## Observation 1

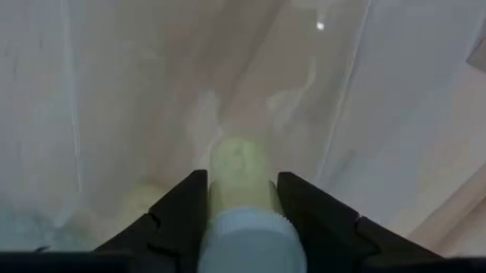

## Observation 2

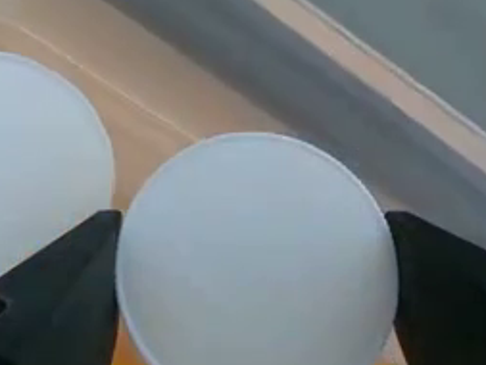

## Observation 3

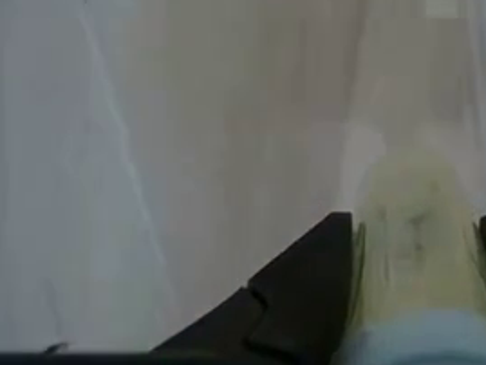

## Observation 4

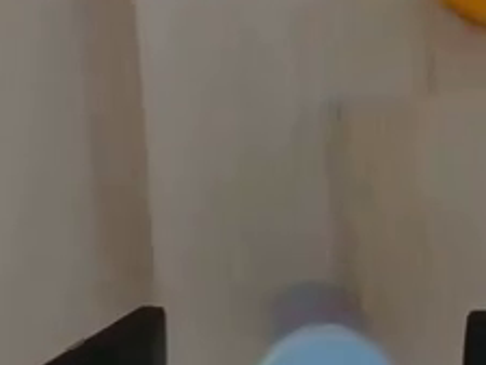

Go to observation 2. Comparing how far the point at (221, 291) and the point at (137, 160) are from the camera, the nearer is the point at (221, 291).
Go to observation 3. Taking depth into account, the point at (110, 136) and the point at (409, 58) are 0.09 m apart.
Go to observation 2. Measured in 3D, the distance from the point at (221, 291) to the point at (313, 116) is 0.12 m.
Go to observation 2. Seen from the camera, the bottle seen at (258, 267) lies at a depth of 0.10 m.
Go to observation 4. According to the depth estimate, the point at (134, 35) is 0.18 m from the camera.
